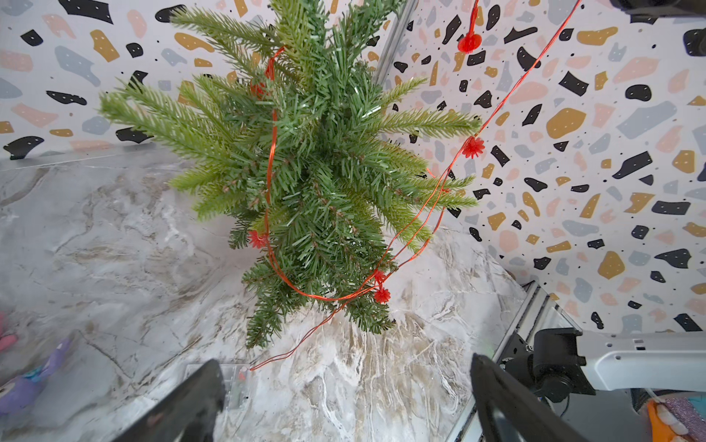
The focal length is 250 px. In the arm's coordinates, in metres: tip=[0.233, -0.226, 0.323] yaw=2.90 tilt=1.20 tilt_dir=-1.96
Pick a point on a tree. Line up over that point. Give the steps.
Tree: pixel (349, 186)
Where the gripper would land: (266, 429)
Error right in the image ≈ 0.015 m
Error up in the image ≈ 0.151 m
Image right, in the arm's axes = (cos(yaw), sin(yaw)) = (cos(2.90), sin(2.90)) = (-0.971, 0.239)
Image up, in the arm's axes = (-sin(yaw), cos(yaw)) = (-0.239, -0.971)
Move = error right * image right + error up * image up = 0.015 * (-0.971, 0.239) + 0.151 * (-0.239, -0.971) = (-0.051, -0.143) m
Target = tip + move = (0.233, -0.226) + (-0.051, -0.143) = (0.182, -0.369) m
Length of the move = sqrt((-0.051)^2 + (-0.143)^2) = 0.152 m
Lined up before moving (within 0.02 m)? 0.152 >= 0.02, so no
